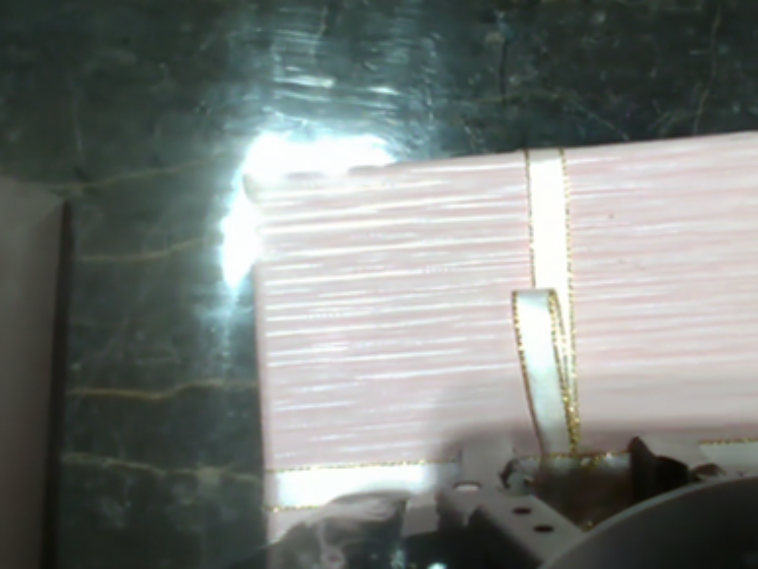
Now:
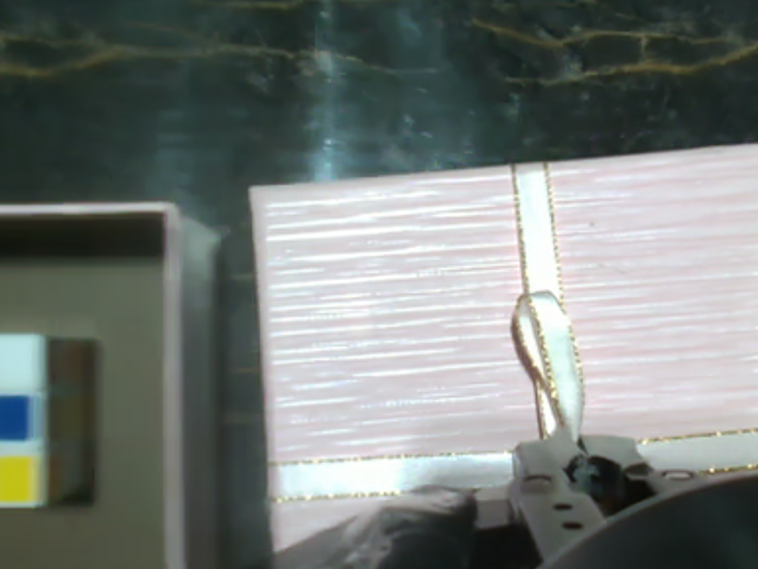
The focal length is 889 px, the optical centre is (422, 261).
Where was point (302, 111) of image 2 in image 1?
[196, 24]
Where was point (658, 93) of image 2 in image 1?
[705, 17]
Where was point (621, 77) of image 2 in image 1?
out of view
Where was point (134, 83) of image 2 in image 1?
out of view
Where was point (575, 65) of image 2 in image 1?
out of view
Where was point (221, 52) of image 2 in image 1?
out of view
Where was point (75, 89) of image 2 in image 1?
out of view
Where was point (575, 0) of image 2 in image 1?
out of view
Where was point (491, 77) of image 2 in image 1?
out of view
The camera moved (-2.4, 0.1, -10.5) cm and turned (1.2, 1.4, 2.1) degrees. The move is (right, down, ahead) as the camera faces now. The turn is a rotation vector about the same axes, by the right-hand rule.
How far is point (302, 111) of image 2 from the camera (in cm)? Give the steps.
Same point in image 1: (196, 24)
Lens distortion: small
Corrected for the turn = (196, 24) rotated by (-1.2, -1.4, -2.1) degrees = (166, 51)
Disparity in x = 166 - 302 = -136 px
Pixels from centre = 166 - 422 = -256 px
Depth = (focal length · move right - pixels from centre · move ahead) / disparity = (889 · (-2.4) - (-256) · (-10.5)) / (-136) = (-2133.6 - 2688) / (-136) = -4821.6 / (-136) = 35.5 cm
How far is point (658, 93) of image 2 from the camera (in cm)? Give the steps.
Same point in image 1: (705, 17)
Lens distortion: small
Corrected for the turn = (705, 17) rotated by (-1.2, -1.4, -2.1) degrees = (671, 29)
Disparity in y = 29 - 93 = -64 px
Pixels from centre = 29 - 261 = -232 px
Depth = (focal length · move down - pixels from centre · move ahead) / disparity = (889 · 0.1 - (-232) · (-10.5)) / (-64) = (88.9 - 2436) / (-64) = -2347.1 / (-64) = 36.7 cm
